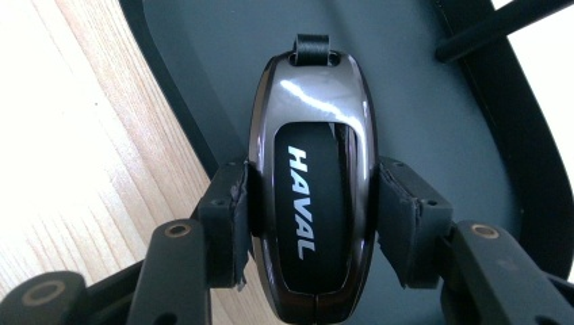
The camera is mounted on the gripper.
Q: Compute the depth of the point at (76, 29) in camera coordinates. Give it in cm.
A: 15.5 cm
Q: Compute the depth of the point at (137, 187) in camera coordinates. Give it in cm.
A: 16.1 cm
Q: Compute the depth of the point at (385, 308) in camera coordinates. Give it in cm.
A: 17.1 cm
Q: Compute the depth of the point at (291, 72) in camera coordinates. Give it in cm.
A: 7.6 cm
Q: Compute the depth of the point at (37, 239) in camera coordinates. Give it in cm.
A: 15.9 cm
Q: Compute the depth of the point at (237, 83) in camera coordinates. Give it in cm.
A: 16.1 cm
